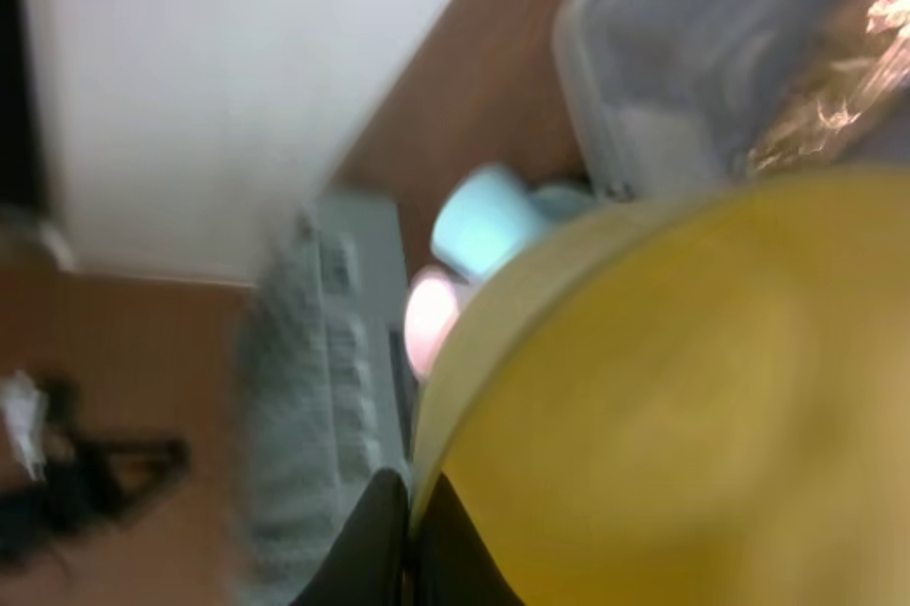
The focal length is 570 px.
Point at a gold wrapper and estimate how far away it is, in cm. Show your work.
Position in the image: (886, 25)
Opposite edges: (819, 50), (893, 101)
Apparent size = √((893 − 819)² + (101 − 50)²) = 90 px
True size ≈ 3.7 cm
Distance = focal length × true size ÷ apparent size = 570 × 3.7 ÷ 90 = 23.4 cm
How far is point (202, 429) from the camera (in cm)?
100.1
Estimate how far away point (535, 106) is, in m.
0.46
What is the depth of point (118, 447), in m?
0.41
